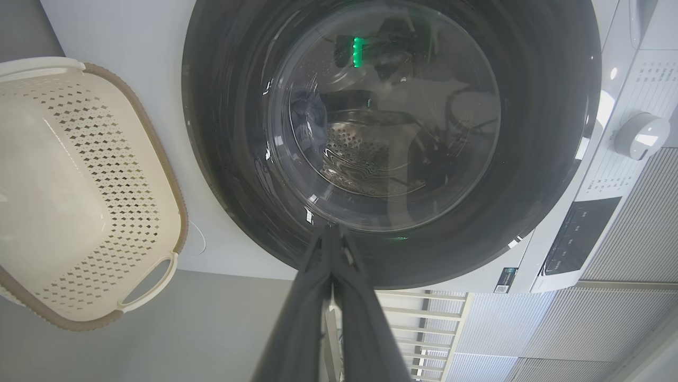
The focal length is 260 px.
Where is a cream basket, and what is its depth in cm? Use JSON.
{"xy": [92, 210], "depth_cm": 40.4}
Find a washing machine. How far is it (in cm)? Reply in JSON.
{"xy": [415, 121], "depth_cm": 33.4}
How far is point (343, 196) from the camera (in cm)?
39.6
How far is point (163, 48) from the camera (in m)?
0.318
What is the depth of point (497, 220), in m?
0.322
